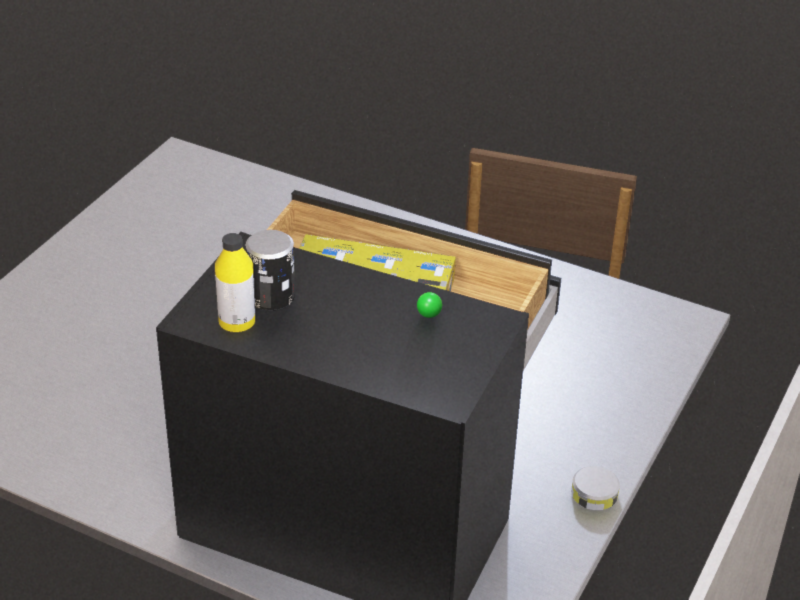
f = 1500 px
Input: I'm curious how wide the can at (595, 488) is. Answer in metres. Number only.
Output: 0.08
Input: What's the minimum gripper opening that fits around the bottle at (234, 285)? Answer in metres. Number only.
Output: 0.05
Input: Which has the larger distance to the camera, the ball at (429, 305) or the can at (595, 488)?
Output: can
